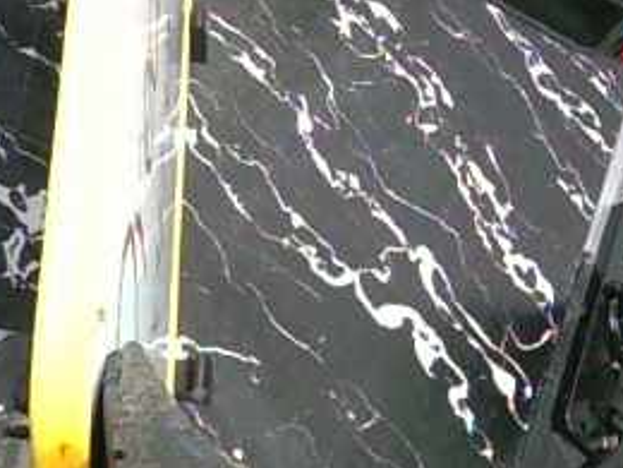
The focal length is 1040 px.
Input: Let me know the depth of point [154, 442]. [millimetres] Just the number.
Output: 100
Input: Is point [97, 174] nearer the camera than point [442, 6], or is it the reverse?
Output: point [97, 174]
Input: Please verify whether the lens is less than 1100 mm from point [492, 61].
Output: Yes
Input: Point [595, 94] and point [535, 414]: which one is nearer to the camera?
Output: point [535, 414]
